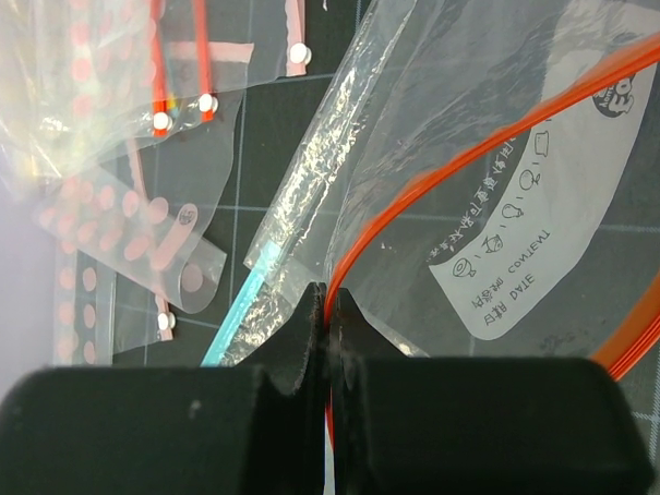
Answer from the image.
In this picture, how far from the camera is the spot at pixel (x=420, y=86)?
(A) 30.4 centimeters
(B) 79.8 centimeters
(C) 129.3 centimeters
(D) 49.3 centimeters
A
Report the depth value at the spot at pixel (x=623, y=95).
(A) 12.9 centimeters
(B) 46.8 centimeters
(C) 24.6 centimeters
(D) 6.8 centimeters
C
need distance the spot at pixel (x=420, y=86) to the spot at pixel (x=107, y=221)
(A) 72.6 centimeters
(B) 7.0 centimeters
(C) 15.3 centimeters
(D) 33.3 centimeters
D
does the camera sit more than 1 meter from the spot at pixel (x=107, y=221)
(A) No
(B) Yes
A
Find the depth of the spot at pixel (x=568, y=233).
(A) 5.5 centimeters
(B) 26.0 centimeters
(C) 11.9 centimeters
B
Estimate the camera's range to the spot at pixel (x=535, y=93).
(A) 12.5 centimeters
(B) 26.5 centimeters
B
